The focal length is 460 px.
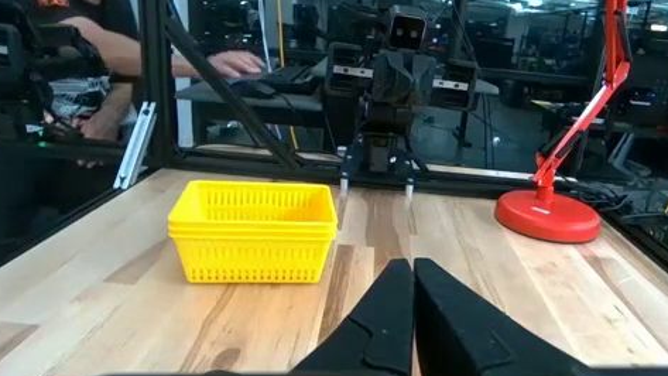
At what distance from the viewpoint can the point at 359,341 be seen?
0.065 meters

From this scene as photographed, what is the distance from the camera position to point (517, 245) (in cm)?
58.5

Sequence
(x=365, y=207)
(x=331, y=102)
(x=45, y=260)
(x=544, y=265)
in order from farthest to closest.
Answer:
1. (x=331, y=102)
2. (x=365, y=207)
3. (x=544, y=265)
4. (x=45, y=260)

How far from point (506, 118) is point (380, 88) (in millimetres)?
3172

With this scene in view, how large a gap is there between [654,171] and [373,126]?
9.901 feet

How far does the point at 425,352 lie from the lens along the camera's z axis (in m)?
0.085

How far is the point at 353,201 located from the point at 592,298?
14.03 inches

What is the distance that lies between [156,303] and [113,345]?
6.1 cm

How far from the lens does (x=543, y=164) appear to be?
660 millimetres

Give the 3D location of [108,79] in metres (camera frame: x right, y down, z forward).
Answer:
(-0.413, -0.199, 0.876)

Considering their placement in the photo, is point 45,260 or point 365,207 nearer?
point 45,260

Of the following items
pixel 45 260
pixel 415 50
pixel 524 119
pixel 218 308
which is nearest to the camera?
pixel 218 308

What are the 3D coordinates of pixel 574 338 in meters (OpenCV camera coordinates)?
(0.223, 0.139, 0.400)

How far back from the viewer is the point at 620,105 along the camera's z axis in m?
2.091

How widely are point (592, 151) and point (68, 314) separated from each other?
3.581m

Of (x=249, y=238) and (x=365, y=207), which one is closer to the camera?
(x=249, y=238)

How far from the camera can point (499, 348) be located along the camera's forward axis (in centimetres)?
6.1

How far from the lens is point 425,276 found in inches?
3.56

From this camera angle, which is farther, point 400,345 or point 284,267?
point 284,267

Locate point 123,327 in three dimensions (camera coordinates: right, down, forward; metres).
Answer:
(-0.173, 0.116, 0.389)

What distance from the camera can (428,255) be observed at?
1.789ft

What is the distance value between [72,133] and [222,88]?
309 mm

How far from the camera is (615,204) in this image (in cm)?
68.2
